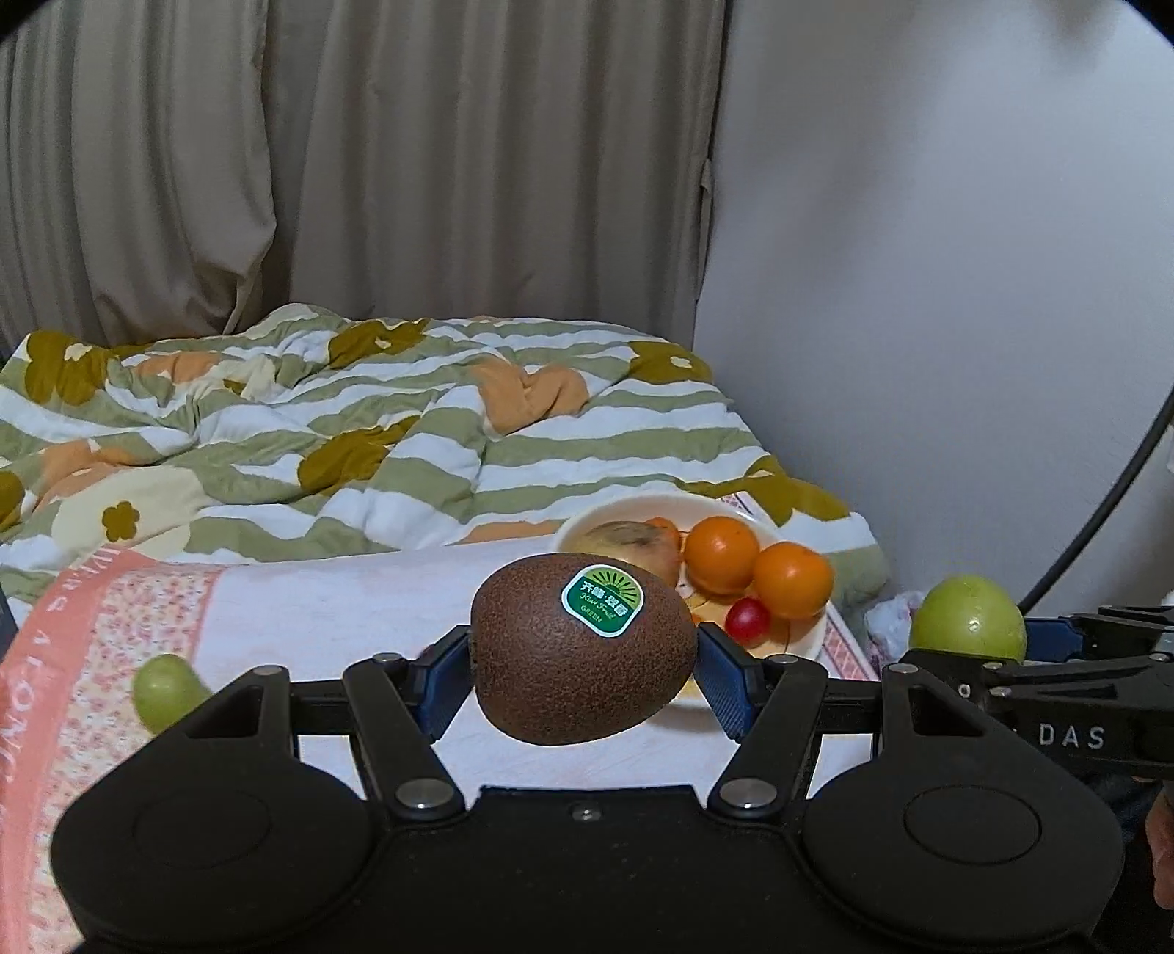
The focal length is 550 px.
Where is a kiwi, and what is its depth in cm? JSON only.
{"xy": [569, 664], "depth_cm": 12.1}
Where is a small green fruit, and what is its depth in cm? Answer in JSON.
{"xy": [968, 614], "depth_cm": 16.7}
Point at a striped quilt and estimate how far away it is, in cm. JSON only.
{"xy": [307, 435], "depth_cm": 79.1}
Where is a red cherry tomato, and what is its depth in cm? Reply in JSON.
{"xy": [748, 621], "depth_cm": 35.4}
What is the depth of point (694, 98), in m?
1.068
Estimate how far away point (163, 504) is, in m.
0.620
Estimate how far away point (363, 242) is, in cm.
119.3
